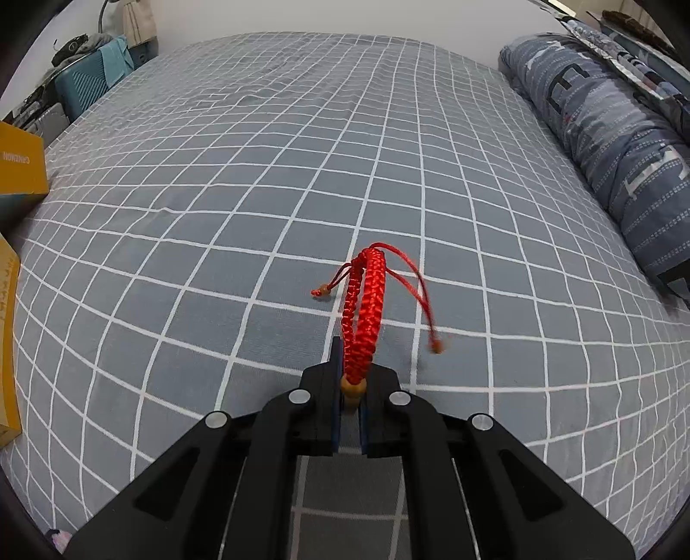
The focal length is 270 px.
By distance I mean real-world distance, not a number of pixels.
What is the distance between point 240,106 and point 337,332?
400 millimetres

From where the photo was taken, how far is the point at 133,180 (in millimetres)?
213

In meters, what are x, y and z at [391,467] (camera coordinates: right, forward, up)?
(0.020, 0.108, -0.093)

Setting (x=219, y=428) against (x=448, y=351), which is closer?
(x=219, y=428)

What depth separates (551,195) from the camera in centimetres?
28.5

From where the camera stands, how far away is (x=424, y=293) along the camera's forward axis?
161 mm

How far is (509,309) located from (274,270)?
0.165m

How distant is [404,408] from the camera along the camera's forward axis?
2.91 inches

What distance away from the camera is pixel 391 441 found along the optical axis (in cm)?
6.6

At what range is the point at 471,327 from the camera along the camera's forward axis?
0.155m

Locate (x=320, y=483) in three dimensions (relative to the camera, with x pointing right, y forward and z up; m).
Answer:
(-0.015, 0.100, -0.098)

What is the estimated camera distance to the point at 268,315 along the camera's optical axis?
0.480 feet

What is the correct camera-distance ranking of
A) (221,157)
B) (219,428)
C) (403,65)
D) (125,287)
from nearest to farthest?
(219,428) → (125,287) → (221,157) → (403,65)

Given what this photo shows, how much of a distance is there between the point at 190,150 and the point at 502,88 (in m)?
0.802

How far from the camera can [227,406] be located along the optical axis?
0.115m

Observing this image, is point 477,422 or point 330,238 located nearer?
point 477,422

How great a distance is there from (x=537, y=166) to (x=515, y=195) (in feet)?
0.555

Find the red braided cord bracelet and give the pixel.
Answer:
(365,310)
